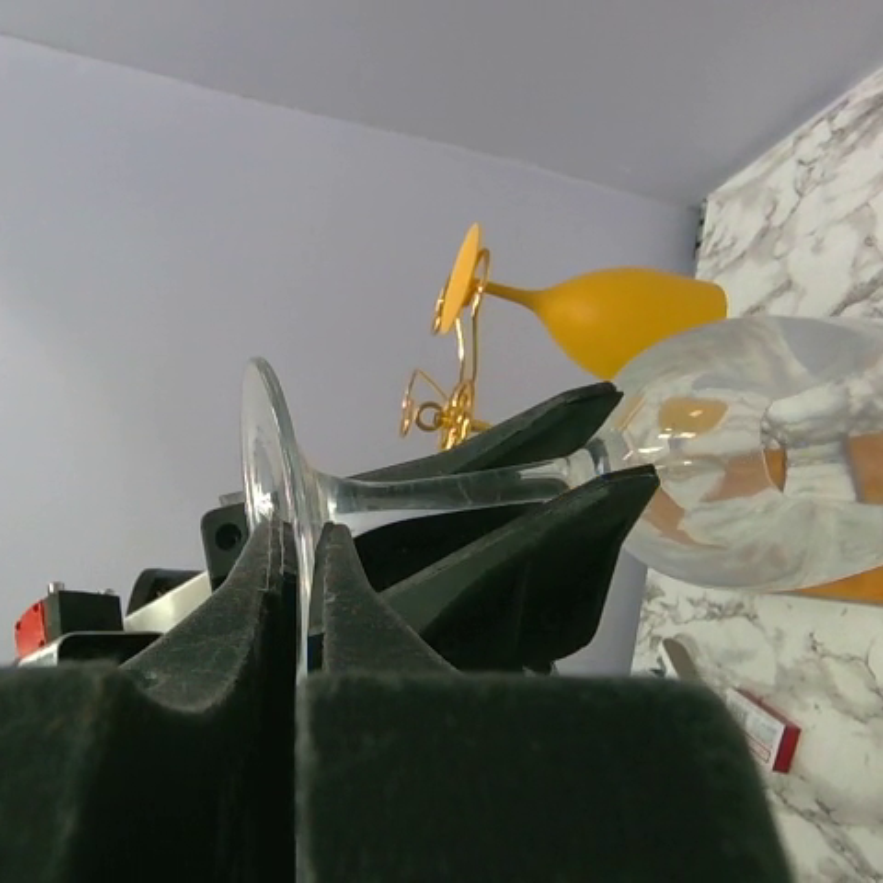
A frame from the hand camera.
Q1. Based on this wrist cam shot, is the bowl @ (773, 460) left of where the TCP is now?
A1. nope

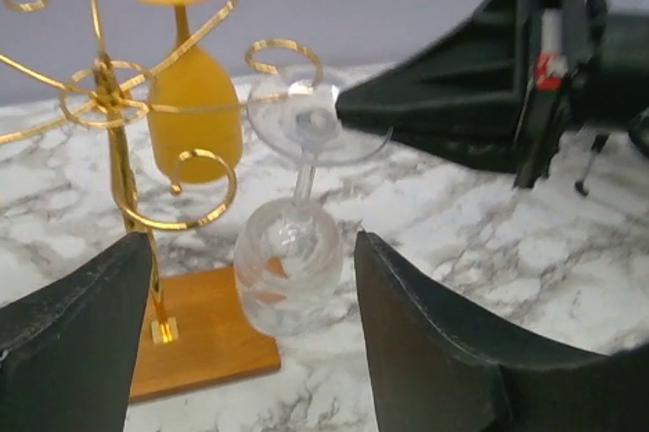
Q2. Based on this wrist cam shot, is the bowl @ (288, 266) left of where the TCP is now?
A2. nope

